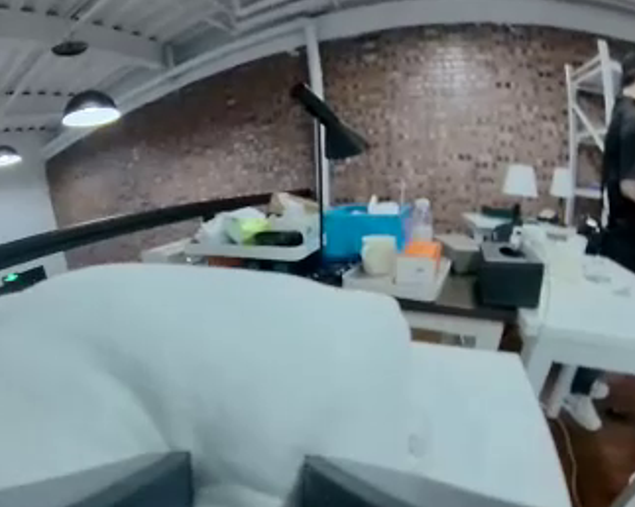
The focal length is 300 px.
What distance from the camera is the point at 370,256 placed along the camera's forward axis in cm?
77.9

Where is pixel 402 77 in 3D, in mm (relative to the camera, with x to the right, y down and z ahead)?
(767, -1517, 2512)

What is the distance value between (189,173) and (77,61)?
2.05m

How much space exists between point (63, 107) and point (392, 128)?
459.3 cm

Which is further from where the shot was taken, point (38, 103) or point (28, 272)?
point (28, 272)

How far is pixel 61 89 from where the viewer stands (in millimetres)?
3139

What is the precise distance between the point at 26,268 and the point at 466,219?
690.6 centimetres

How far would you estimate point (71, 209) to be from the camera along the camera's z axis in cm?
442.3

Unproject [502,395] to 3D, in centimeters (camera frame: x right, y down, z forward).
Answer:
(23.6, 16.1, 32.5)

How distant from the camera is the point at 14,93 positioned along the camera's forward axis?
2225 millimetres

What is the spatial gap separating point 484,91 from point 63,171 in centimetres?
628.4

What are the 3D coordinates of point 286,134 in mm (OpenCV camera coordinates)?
(-278, -1190, 2950)

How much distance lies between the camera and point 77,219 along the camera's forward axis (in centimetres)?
441.6

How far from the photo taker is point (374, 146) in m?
2.71

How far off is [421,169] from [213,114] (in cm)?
224.0

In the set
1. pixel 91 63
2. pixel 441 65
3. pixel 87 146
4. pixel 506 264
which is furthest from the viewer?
pixel 87 146

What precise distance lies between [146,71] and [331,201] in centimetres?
299.9

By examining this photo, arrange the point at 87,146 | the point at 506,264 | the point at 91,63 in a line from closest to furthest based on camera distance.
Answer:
the point at 506,264
the point at 91,63
the point at 87,146

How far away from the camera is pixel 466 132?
8.018ft

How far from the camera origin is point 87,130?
3.79 metres

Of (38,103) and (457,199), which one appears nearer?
(457,199)

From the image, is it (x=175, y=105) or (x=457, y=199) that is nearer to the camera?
(x=457, y=199)

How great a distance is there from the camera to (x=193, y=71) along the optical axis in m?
3.05
